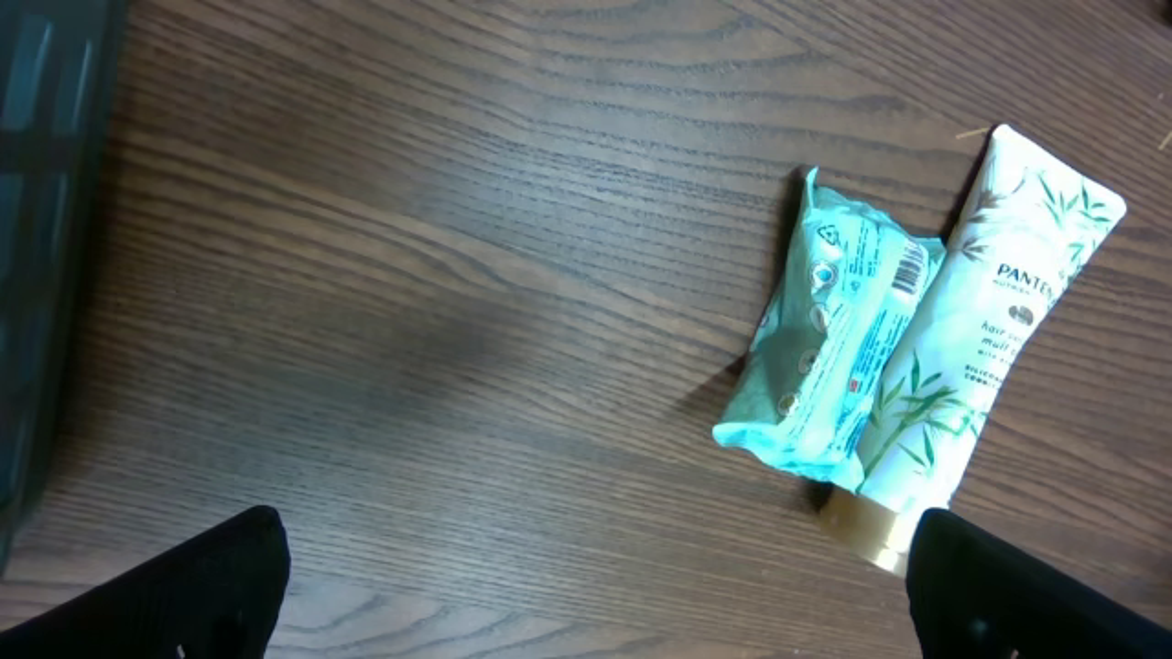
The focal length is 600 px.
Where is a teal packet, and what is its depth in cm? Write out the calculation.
Location: (834, 330)
Opposite edges: (782, 469), (877, 209)
Apparent size = sqrt((877 - 782)^2 + (469 - 209)^2) = 277 px
Actual size ≈ 12.1 cm
Depth = focal length * actual size / apparent size = 600 * 12.1 / 277 = 26.2 cm
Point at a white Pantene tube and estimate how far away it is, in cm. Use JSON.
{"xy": [971, 330], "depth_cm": 26.7}
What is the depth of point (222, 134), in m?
0.208
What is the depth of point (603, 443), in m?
0.269
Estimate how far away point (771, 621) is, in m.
0.316
